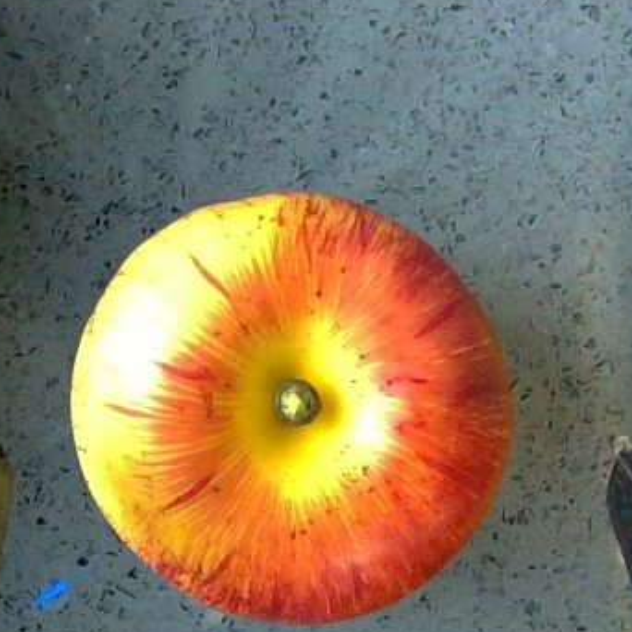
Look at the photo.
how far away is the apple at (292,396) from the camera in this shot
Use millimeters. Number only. 109
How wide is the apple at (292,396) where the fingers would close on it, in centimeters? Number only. 6.7
